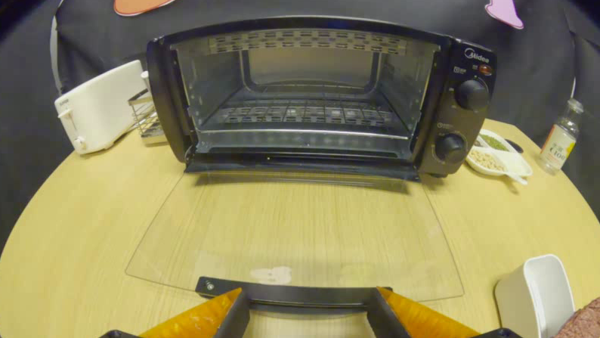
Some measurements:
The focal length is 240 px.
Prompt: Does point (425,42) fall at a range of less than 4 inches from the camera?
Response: no

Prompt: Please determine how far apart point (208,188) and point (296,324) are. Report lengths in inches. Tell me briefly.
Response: approx 7.8 inches

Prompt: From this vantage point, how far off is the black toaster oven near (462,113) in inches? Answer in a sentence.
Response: It's 8.1 inches away.

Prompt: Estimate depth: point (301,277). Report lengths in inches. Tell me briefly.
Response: Estimated at 6.9 inches.

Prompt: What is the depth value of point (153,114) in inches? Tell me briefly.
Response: About 19.0 inches from the camera.

